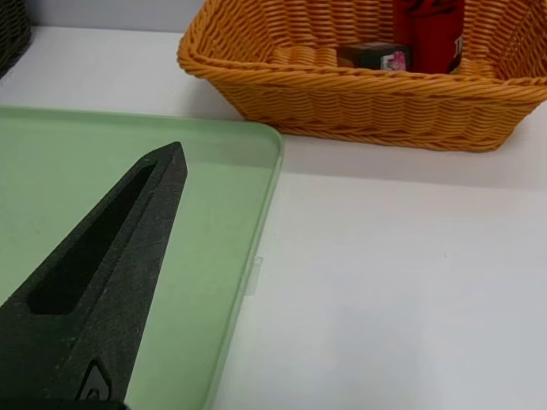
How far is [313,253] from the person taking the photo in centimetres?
35.8

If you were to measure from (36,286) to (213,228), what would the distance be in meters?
0.294

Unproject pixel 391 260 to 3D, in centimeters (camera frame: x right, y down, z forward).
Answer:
(8.1, 3.8, 34.6)

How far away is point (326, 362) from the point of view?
0.301 meters

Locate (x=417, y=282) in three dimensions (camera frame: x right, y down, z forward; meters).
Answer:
(0.095, 0.051, 0.331)

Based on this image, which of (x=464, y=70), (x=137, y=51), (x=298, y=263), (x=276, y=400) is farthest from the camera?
(x=137, y=51)

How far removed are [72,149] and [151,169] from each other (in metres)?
0.376

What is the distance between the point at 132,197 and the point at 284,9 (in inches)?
17.67

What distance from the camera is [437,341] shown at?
0.989 ft

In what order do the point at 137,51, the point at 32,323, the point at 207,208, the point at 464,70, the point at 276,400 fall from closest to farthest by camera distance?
the point at 32,323 → the point at 276,400 → the point at 207,208 → the point at 464,70 → the point at 137,51

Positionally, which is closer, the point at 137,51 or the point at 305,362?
the point at 305,362

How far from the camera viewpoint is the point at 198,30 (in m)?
0.412

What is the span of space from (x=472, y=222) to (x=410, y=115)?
9.2cm

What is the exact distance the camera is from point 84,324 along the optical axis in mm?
80

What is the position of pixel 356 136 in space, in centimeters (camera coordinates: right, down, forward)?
(7.1, -5.8, 42.7)

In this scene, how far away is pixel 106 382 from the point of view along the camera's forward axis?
0.087 m

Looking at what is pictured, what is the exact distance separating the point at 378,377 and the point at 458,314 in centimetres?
6.6

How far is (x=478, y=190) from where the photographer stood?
382 mm

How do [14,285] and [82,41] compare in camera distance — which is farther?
[82,41]

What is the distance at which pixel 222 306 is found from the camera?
1.098 feet

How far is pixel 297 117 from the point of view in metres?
0.419

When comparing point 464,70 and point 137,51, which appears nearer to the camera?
point 464,70

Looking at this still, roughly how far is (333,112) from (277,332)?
177mm
